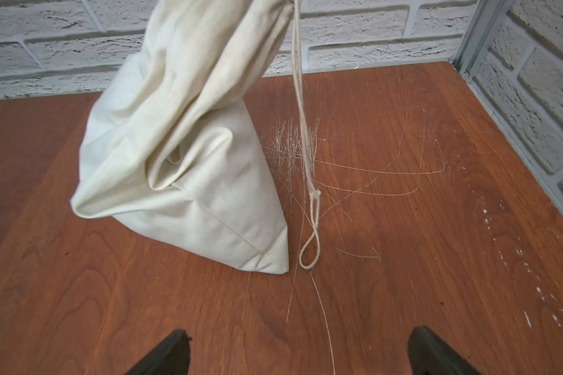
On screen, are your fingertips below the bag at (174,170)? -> yes
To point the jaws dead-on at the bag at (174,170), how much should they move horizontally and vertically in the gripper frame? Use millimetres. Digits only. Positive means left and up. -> [81, 41]
